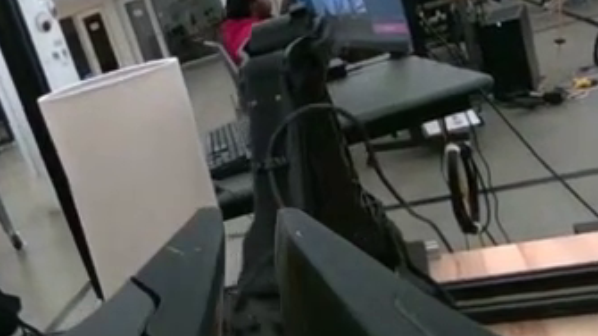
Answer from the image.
the spot at pixel <591, 215> distance to camera: 2662mm
the spot at pixel <175, 149> depth value: 593mm
direct distance the spot at pixel <347, 326>–the spot at pixel <20, 188>: 5361mm
line length the spot at pixel <299, 193> to the spot at pixel <434, 261>: 464mm
Euclidean distance the spot at pixel <591, 215> to the spot at pixel <175, 149>: 2462mm
the spot at pixel <100, 261> distance to camera: 602mm
